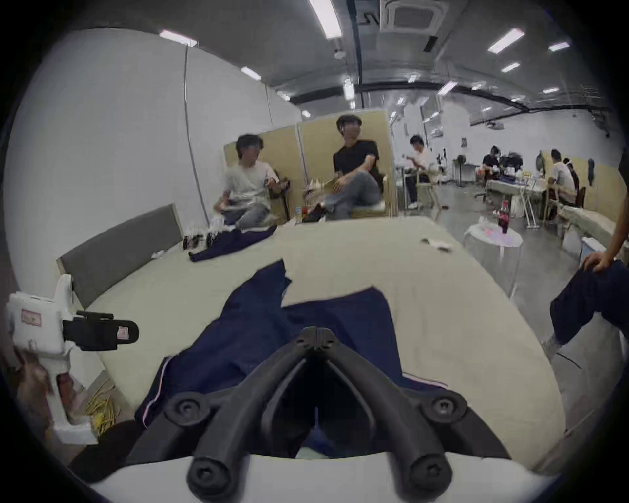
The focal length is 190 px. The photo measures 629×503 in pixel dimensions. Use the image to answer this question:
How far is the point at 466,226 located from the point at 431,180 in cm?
107.8

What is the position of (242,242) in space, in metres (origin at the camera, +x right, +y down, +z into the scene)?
(-0.376, -0.049, 0.925)

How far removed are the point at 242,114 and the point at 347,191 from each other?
2.498 metres

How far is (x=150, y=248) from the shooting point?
3.724 feet

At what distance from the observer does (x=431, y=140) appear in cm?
534.1

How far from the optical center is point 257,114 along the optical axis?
273.8 centimetres

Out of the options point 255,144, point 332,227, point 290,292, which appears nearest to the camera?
point 290,292

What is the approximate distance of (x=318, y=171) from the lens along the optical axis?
197.5 cm

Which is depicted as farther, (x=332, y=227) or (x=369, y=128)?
(x=369, y=128)

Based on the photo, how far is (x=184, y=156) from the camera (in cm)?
148.3

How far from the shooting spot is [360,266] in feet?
1.890

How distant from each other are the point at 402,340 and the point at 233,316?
1.221ft

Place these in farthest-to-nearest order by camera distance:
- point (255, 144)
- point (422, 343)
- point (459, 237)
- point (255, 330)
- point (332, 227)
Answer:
1. point (459, 237)
2. point (255, 144)
3. point (332, 227)
4. point (255, 330)
5. point (422, 343)

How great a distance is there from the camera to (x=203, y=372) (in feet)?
0.831

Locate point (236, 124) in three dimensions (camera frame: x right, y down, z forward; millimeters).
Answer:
(-1182, -1929, 2235)

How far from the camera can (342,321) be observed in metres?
0.341

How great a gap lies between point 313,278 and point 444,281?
37.8cm

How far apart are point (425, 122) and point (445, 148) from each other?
1.253 m

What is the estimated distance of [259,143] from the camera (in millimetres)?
1459

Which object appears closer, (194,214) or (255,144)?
(255,144)

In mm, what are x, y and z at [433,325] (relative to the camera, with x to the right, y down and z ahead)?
(238, 148, 306)

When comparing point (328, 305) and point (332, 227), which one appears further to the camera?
point (332, 227)

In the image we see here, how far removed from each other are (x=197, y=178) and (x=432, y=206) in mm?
3701
